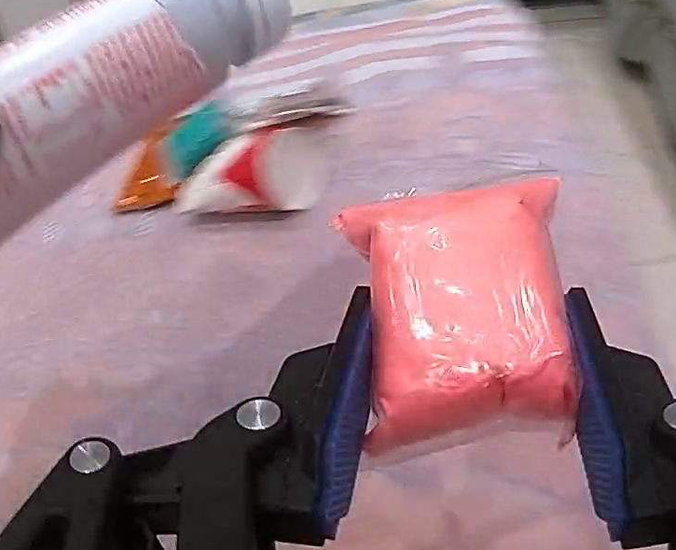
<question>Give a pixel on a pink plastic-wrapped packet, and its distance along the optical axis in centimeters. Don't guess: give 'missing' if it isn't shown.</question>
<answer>(470, 309), 10.6 cm</answer>
